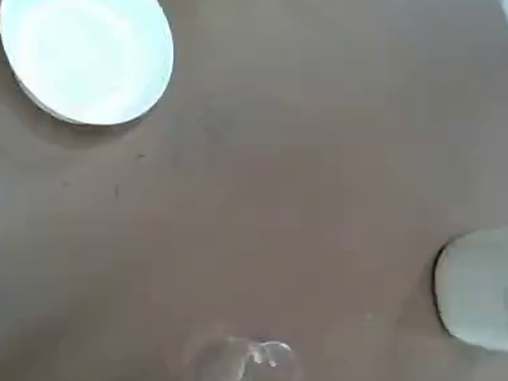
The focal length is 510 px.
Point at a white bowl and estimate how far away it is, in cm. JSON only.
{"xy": [85, 31], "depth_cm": 36.4}
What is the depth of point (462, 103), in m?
0.615
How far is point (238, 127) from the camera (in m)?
0.460
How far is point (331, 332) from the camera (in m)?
0.507
